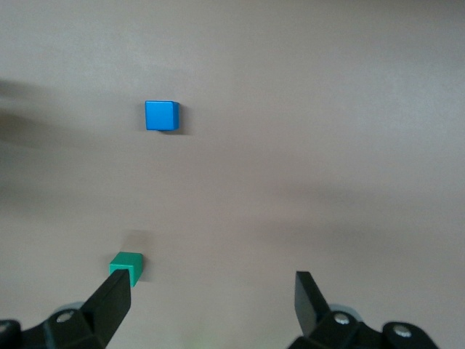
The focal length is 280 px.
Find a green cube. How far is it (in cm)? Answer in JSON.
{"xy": [129, 261], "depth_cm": 56.3}
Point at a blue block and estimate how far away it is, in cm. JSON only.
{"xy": [162, 113], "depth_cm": 48.1}
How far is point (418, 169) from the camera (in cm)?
55.4
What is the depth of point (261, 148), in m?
0.544
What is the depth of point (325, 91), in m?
0.520
